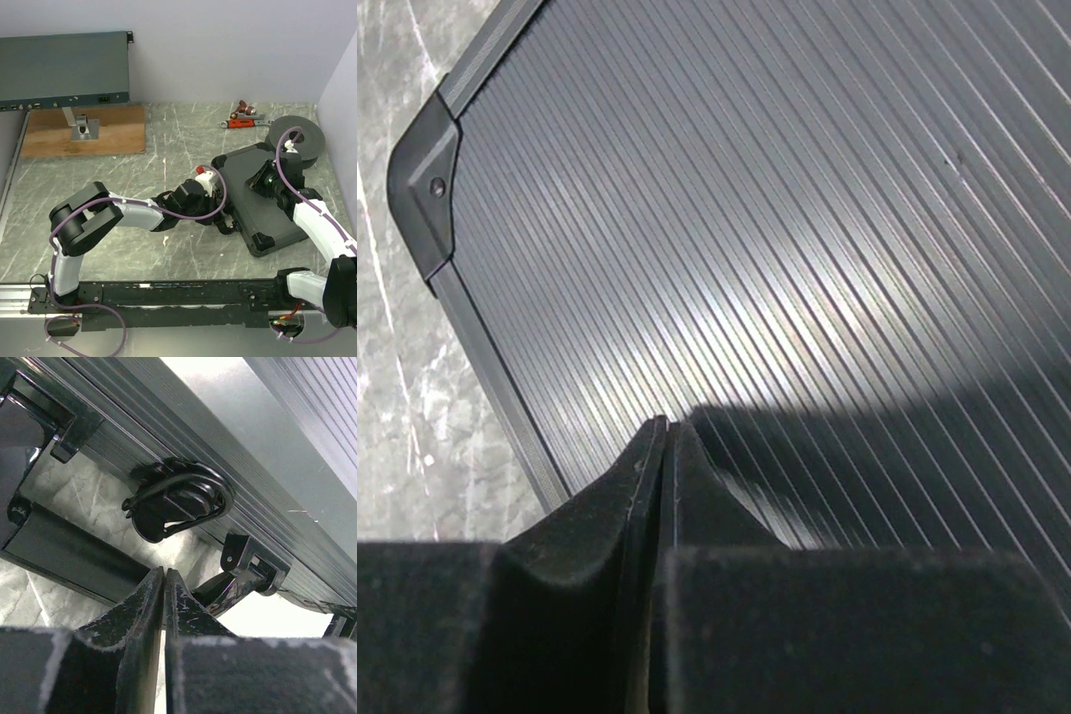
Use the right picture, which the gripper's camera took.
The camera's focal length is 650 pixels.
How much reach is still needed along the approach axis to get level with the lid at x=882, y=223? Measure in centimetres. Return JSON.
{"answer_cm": 1.7}
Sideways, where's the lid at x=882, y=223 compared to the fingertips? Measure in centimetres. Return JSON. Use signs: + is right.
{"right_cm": 4.2}
